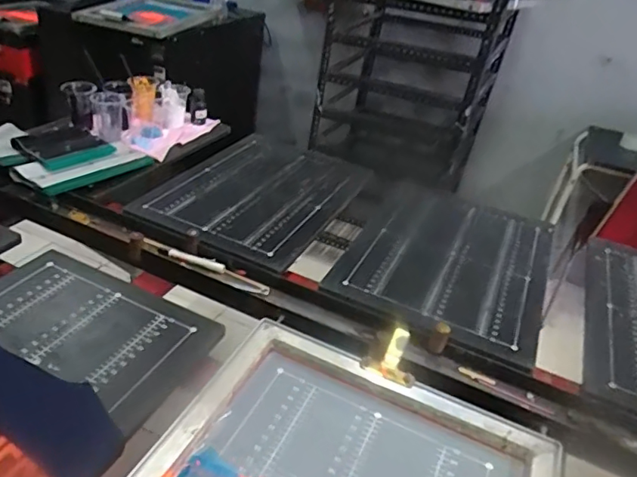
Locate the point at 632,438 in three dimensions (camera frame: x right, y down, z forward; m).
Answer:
(0.444, 0.285, 0.790)

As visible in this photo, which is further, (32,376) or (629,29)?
(629,29)

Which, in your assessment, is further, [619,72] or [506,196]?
[506,196]

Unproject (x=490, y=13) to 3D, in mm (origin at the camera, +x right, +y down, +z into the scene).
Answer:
(511, -676, 1677)

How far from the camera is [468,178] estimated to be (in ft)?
7.770

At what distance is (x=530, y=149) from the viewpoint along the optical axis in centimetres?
229.5

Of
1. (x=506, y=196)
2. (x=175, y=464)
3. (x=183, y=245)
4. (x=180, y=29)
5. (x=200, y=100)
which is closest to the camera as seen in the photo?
(x=175, y=464)

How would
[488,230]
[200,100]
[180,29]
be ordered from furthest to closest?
[180,29] > [200,100] > [488,230]

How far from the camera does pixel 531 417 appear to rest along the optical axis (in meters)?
0.802

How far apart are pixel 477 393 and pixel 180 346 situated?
1.528 ft

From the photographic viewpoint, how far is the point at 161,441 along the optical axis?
0.639 m

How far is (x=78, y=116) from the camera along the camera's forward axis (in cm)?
137.8

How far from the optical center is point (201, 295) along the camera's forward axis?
3.093 feet

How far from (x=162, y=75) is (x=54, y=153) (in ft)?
3.315

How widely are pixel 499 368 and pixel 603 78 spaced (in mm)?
1670

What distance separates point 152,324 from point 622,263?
101.4 cm

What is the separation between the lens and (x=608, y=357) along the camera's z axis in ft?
3.133

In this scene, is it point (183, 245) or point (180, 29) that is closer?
point (183, 245)

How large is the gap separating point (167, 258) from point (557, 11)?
1762mm

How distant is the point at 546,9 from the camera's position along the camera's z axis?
2018 mm

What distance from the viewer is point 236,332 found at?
0.858m

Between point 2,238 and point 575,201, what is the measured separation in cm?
212.1

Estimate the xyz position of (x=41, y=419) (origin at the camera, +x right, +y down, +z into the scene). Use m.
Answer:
(-0.372, 0.243, 0.675)
